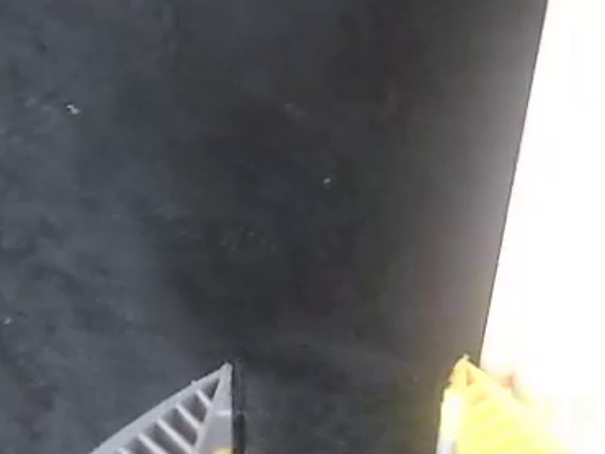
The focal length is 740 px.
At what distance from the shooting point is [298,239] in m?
0.13

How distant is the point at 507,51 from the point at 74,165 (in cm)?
7.6

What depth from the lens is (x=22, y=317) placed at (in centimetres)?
13.6

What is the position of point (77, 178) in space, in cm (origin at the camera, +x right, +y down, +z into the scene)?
(-3.9, -0.8, 13.2)

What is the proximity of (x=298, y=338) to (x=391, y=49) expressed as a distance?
5.2cm

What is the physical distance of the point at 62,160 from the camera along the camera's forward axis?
0.13 metres

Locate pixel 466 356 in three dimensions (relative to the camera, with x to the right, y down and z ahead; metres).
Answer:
(0.029, 0.023, 0.131)

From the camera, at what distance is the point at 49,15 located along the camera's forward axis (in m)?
0.13

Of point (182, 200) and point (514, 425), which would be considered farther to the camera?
point (182, 200)

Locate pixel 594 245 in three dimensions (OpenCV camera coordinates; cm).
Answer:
(4.7, 0.3, 12.0)

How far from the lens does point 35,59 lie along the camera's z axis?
13.0 cm

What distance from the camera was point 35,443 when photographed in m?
0.14

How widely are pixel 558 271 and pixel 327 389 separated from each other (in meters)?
0.04

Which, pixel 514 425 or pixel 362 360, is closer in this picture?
pixel 514 425

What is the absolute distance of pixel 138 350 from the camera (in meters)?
0.14

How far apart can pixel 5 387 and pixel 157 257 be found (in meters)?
0.04

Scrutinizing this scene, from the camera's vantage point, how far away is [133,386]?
0.14m

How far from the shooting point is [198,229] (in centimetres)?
13.1

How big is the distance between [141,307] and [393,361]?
0.153ft

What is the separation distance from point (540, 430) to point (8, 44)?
4.16 inches
